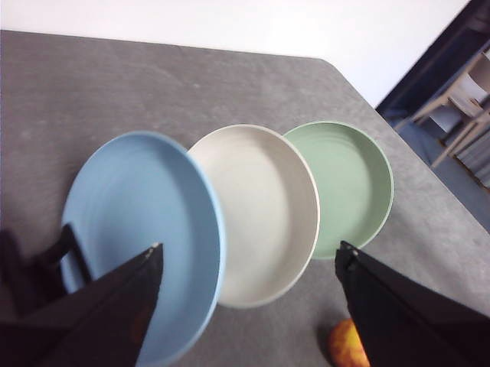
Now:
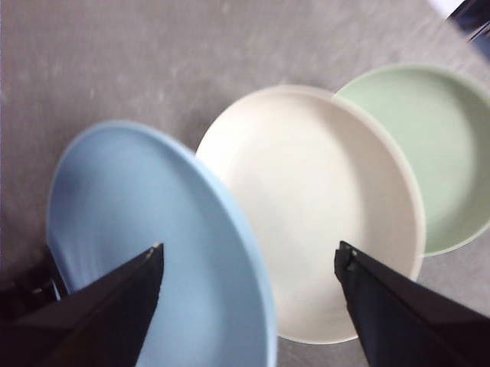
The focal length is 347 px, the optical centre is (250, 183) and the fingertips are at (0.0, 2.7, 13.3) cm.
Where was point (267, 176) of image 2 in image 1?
[226, 190]
